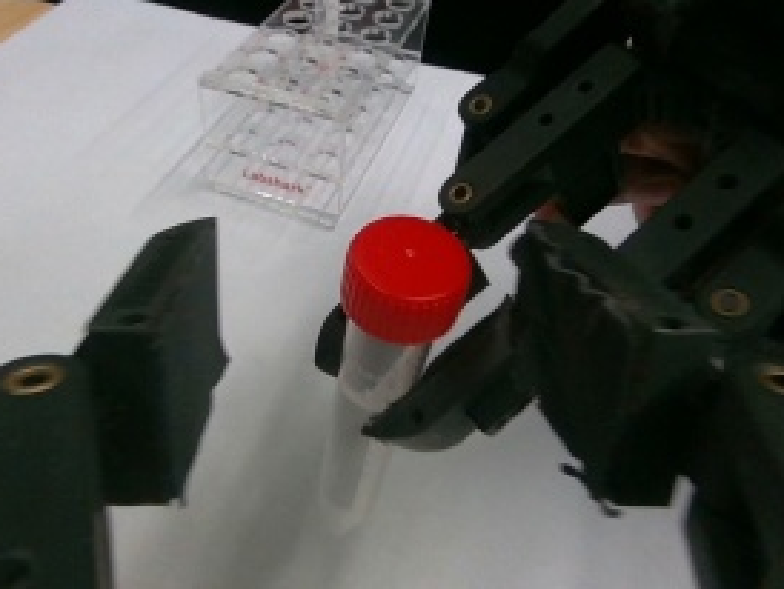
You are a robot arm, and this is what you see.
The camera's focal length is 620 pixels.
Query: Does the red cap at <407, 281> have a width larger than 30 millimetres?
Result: no
